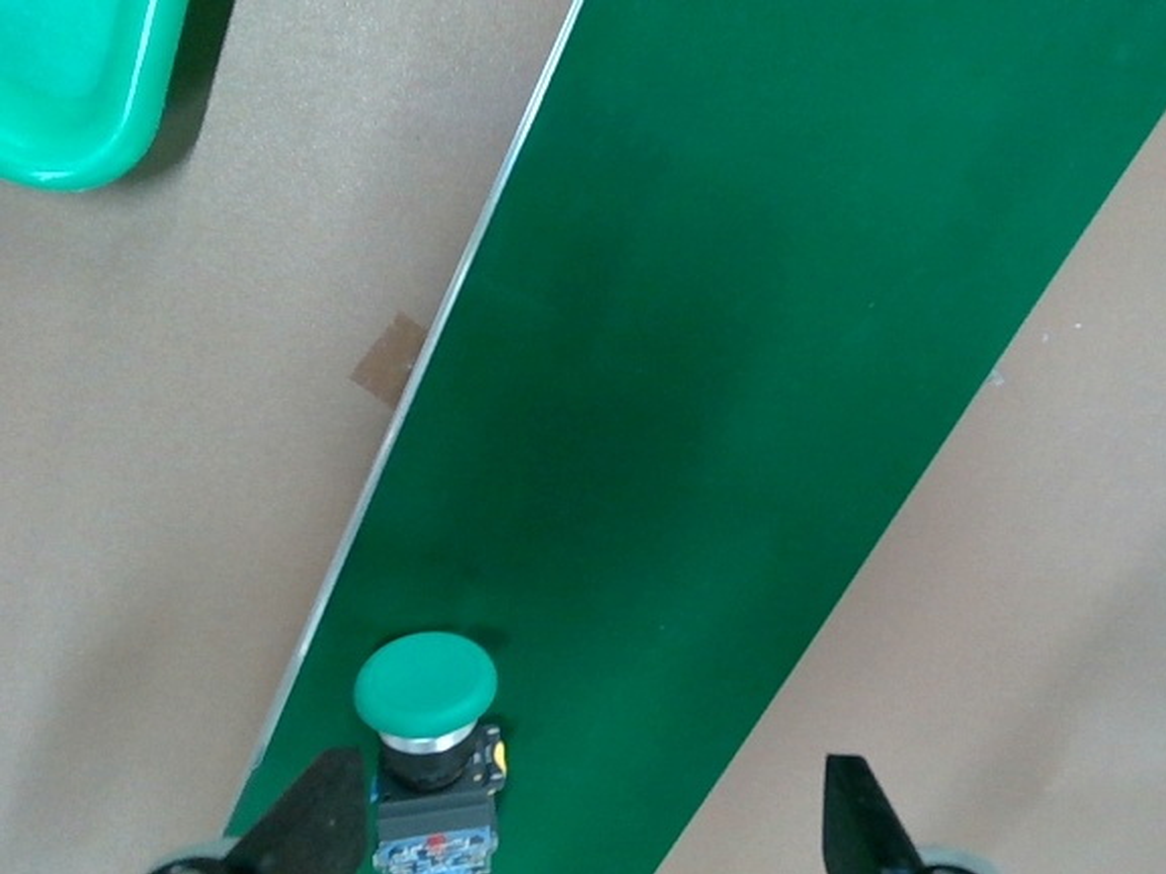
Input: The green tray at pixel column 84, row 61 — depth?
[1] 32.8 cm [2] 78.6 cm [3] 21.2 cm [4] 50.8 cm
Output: [3]
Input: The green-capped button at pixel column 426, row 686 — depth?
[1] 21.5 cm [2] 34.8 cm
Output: [1]
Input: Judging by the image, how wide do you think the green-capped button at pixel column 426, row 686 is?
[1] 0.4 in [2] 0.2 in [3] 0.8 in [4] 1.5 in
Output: [4]
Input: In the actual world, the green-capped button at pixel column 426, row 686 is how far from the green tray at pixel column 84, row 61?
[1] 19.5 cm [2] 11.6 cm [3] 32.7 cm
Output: [1]
